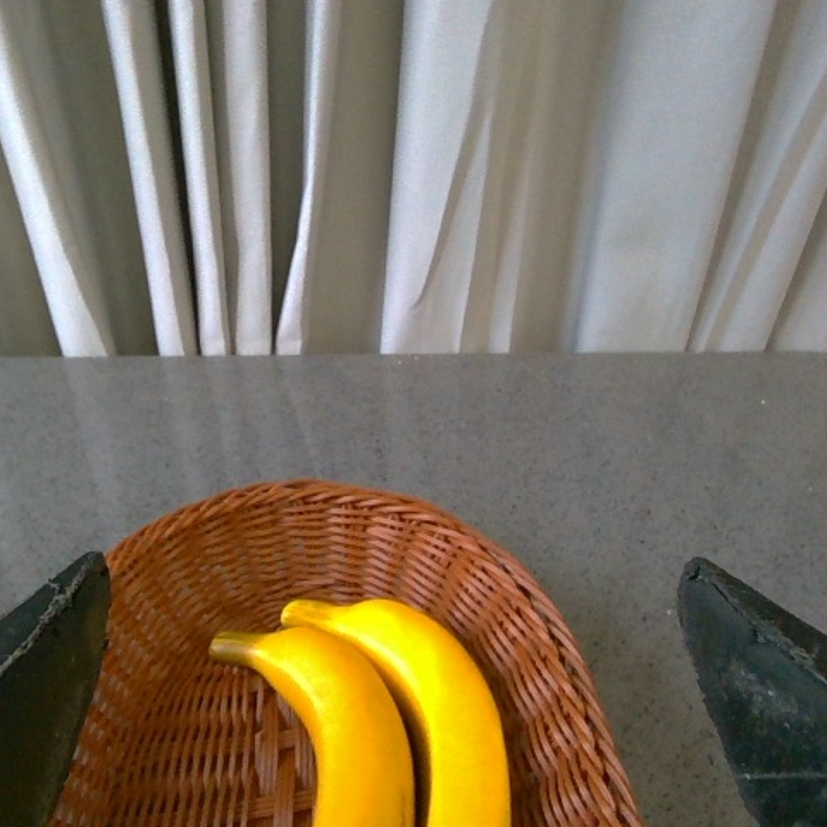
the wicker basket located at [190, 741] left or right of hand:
Left.
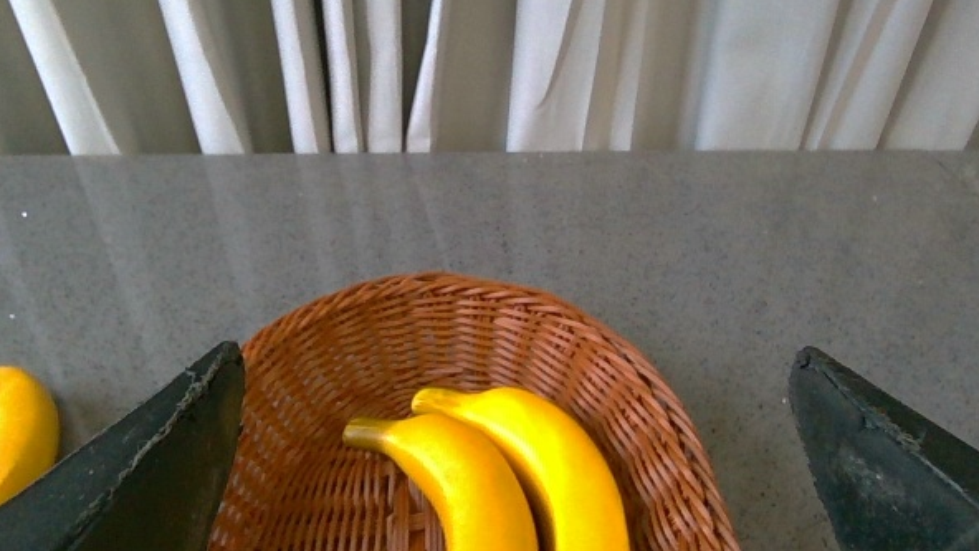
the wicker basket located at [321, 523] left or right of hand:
Left.
